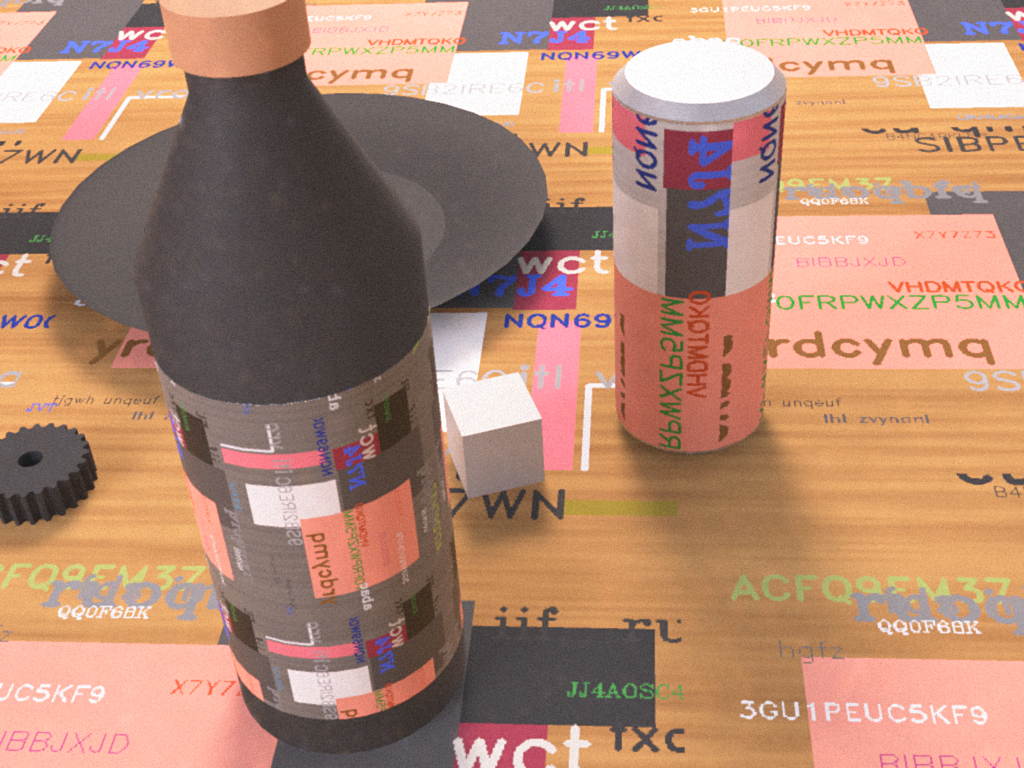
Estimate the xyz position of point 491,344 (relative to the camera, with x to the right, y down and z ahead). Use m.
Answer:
(-0.008, -0.016, 0.542)

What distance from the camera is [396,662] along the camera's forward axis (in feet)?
1.222

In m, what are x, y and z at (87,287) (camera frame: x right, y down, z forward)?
(-0.172, -0.039, 0.558)

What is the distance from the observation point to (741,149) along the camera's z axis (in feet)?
1.341

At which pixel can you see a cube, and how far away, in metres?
(494, 434), 0.457 metres

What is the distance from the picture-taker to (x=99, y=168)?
636 millimetres

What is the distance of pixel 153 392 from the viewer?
52.9 cm

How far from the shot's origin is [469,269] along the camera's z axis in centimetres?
55.8

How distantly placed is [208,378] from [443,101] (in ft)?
1.423

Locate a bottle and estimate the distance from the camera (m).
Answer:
(301, 389), 0.311 m

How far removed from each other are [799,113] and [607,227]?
14.3 centimetres

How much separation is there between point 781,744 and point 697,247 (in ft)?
0.492

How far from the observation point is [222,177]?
0.968ft

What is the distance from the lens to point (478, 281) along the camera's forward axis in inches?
21.34

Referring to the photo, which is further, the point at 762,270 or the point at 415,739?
the point at 762,270

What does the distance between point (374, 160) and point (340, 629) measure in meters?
0.346

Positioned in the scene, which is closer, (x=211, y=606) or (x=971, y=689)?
(x=971, y=689)

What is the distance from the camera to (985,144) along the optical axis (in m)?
0.651

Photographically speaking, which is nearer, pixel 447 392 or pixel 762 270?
pixel 762 270
